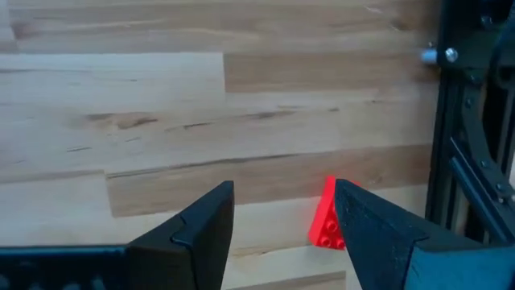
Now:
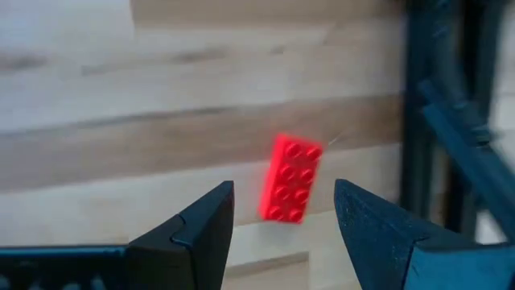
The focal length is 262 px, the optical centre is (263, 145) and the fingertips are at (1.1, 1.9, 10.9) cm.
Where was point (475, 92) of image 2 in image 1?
[498, 156]
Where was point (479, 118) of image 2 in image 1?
[500, 176]
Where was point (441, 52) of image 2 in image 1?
[467, 117]
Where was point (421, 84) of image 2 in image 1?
[449, 140]
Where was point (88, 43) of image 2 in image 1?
[191, 103]
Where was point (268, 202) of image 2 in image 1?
[319, 232]
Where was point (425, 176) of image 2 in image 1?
[449, 212]
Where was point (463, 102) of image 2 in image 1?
[486, 161]
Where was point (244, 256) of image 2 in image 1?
[292, 273]
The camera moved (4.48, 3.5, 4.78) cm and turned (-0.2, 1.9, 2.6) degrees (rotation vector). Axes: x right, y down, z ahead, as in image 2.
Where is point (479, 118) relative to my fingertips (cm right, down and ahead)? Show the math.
Match in image 1: (500, 176)
Lens distortion: small
Corrected for the turn = (500, 176) rotated by (0.2, -1.9, -2.6) degrees = (486, 164)
Disparity in y = 164 - 118 = 46 px
Pixels from centre = 164 - 145 = 19 px
Depth = (focal length * move down - pixels from centre * move ahead) / disparity = (262 * 3.5 - 19 * 4.78) / 46 = (917 - 90.82) / 46 = 826.18 / 46 = 18.0 cm
Right of the camera ~ 15.0 cm
Down from the camera ~ -1.9 cm
From the fingertips = (right, down, depth) - fingertips = (15.0, -1.9, 18.0) - (1.1, 1.9, 10.9) = (13.9, -3.8, 7.1) cm
Between the fingers? no
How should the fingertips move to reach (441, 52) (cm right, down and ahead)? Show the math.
Match in image 1: (467, 117)
Lens distortion: small
Corrected for the turn = (467, 117) rotated by (0.2, -1.9, -2.6) degrees = (452, 108)
Disparity in y = 108 - 52 = 56 px
Pixels from centre = 108 - 145 = -37 px
Depth = (focal length * move down - pixels from centre * move ahead) / disparity = (262 * 3.5 - (-37) * 4.78) / 56 = (917 - (-176.86)) / 56 = 1093.86 / 56 = 19.5 cm
Right of the camera ~ 13.4 cm
Down from the camera ~ -7.0 cm
From the fingertips = (right, down, depth) - fingertips = (13.4, -7.0, 19.5) - (1.1, 1.9, 10.9) = (12.3, -8.9, 8.6) cm
Between the fingers? no
